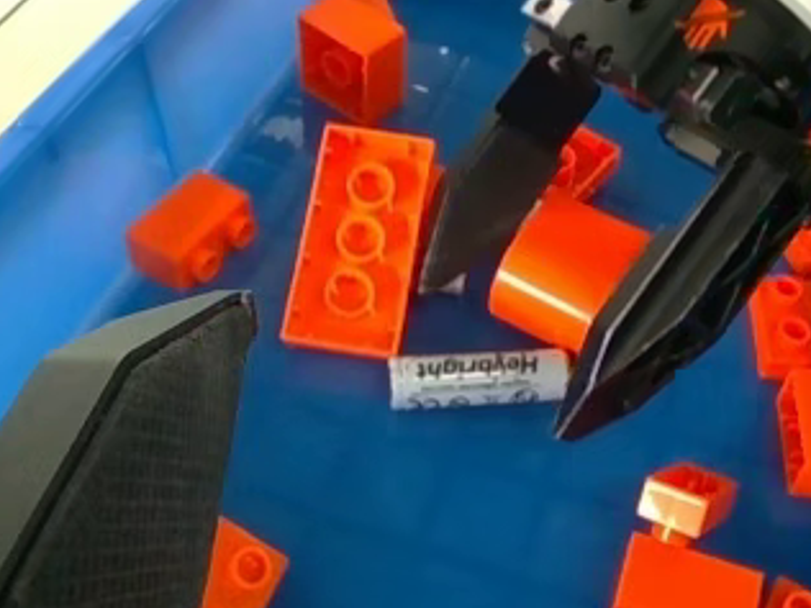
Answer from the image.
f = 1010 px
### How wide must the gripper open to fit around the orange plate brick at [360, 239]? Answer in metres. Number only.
0.030

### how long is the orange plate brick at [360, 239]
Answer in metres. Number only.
0.059

